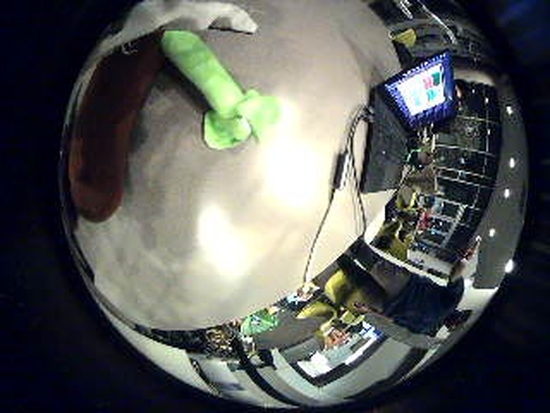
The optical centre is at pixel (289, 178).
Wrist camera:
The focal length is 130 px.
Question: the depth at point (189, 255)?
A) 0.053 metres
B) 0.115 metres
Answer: B

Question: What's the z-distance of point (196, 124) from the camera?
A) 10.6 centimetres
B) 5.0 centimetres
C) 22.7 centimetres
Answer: A

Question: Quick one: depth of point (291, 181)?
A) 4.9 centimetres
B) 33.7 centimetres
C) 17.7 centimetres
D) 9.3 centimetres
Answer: C

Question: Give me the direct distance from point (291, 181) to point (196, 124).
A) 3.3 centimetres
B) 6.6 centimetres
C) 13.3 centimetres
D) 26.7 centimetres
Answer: C

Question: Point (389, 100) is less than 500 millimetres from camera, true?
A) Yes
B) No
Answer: A

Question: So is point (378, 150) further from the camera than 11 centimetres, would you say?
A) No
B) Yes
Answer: B

